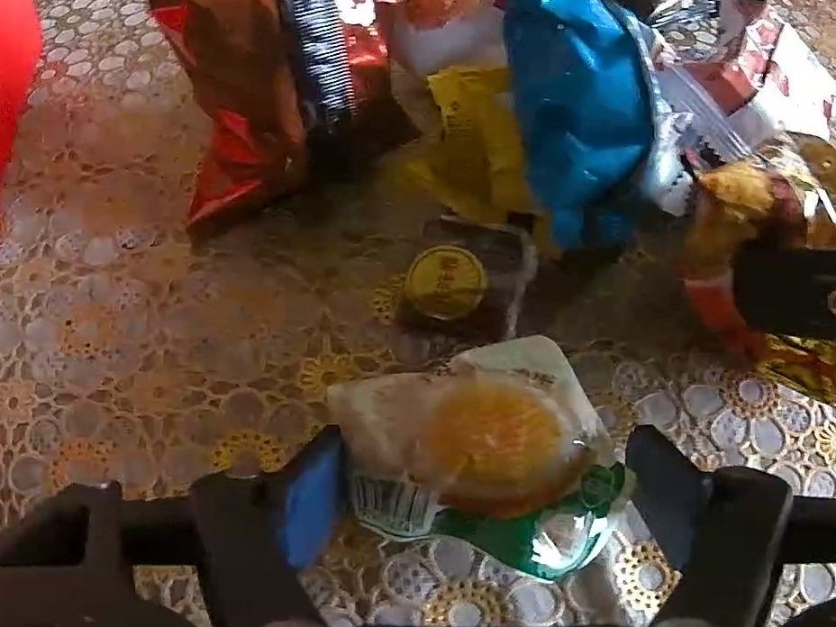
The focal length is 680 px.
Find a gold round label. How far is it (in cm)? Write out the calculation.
Location: (444, 281)
Edge pixels: (410, 268), (482, 297)
Size in pixels = √((482 - 410)² + (297 - 268)²) = 78 px
True size ≈ 2.0 cm
Distance = focal length × true size / size in pixels = 680 × 2.0 / 78 = 17.4 cm
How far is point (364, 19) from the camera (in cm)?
17.3
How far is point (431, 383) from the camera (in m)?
0.15
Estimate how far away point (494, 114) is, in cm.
18.2
